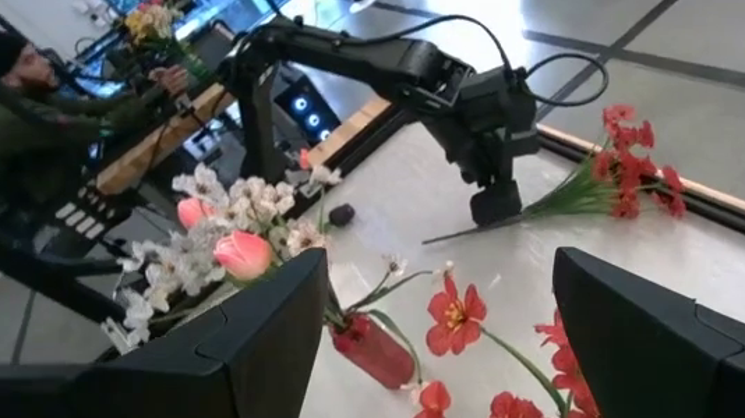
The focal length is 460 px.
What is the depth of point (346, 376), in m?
0.623
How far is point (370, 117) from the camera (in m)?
1.015
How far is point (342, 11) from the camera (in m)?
3.759
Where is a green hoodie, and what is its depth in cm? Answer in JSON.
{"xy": [31, 151], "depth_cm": 154.7}
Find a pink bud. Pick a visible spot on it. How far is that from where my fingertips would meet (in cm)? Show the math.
Where the fingertips would meet: pixel (453, 273), depth ≈ 10.9 cm
Pink bud: pixel (242, 252), depth ≈ 33.5 cm
Ahead = object depth − fingertip depth = 33.5 − 10.9 = 22.6 cm
Right of the fingertips ≈ -13.3 cm
Down from the fingertips ≈ 2.4 cm
Straight-line distance = √(ahead² + right² + down²) = √(22.6² + (-13.3)² + 2.4²) = 26.3 cm
